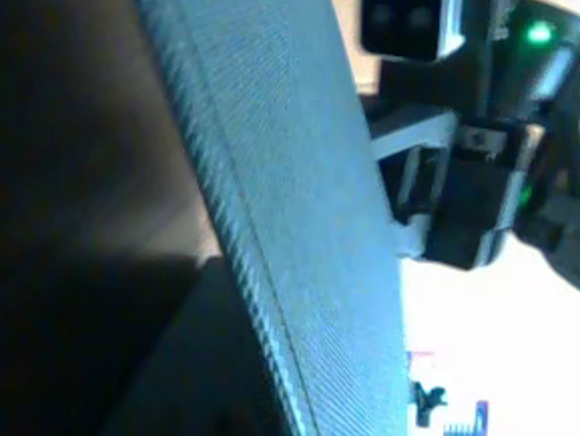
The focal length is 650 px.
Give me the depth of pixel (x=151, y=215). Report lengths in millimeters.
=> 217
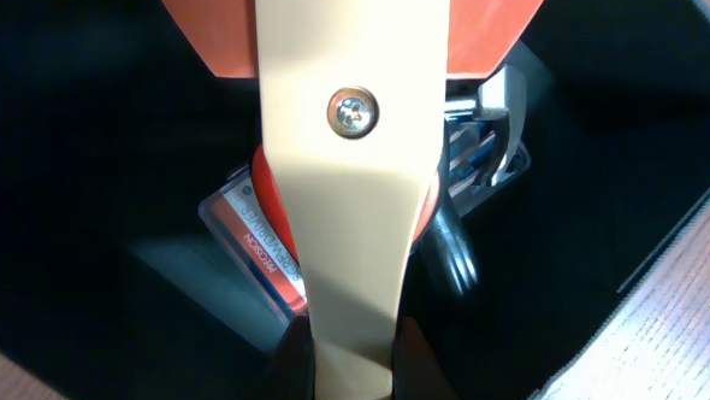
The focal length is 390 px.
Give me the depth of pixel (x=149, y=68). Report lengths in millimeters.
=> 165
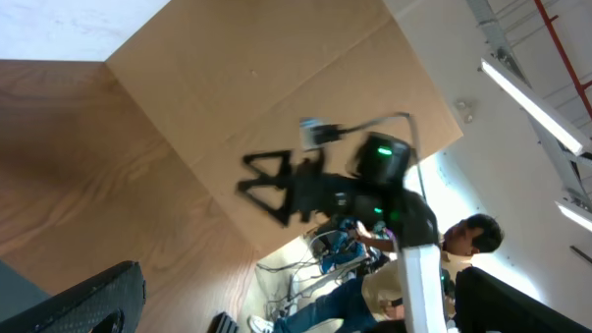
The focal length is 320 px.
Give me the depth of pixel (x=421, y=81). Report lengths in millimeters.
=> 921
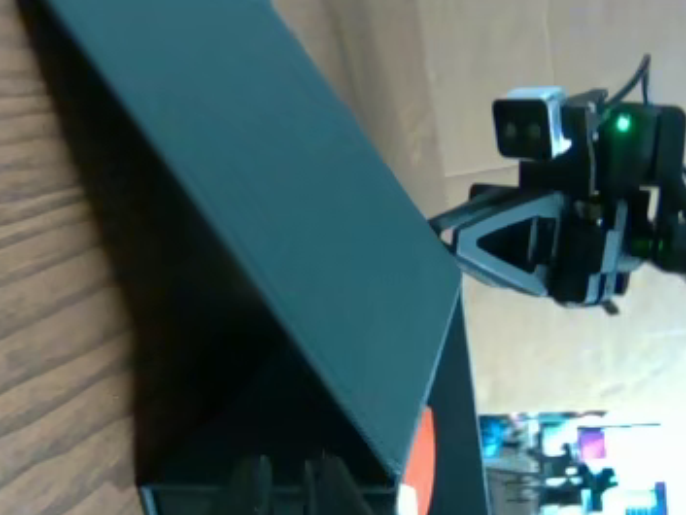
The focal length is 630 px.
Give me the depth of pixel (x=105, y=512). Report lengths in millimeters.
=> 176
